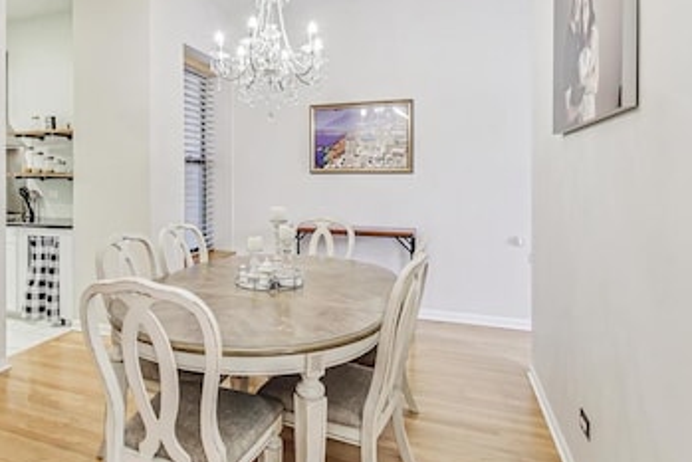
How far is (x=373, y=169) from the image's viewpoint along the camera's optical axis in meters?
4.73

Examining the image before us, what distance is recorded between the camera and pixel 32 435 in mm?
2182

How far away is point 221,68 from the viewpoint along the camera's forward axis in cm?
295

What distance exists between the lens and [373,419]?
1742mm

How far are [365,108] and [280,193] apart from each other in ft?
3.86

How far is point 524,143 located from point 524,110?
0.28 metres

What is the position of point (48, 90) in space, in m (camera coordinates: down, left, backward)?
(-1.41, 3.00, -4.34)

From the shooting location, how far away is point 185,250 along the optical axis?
9.91ft

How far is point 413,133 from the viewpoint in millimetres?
4647

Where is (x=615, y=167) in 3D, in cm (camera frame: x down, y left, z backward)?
(-21, -83, -177)

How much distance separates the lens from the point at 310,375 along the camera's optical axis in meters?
1.57

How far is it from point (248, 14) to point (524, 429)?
4.21 metres

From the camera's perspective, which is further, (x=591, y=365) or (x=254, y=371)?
(x=591, y=365)

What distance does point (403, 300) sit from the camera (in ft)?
5.94

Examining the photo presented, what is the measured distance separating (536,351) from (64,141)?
14.6ft

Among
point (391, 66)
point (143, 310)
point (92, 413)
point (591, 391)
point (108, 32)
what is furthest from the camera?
point (391, 66)

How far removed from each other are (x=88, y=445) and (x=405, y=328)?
1608 millimetres

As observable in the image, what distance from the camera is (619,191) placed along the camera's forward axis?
173 cm

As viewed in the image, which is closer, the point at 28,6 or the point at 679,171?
the point at 679,171

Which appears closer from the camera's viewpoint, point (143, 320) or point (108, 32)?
point (143, 320)

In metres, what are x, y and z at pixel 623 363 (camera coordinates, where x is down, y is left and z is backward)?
(0.40, -0.80, -1.69)

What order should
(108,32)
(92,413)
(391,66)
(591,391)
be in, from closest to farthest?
1. (591,391)
2. (92,413)
3. (108,32)
4. (391,66)

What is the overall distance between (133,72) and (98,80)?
35 centimetres
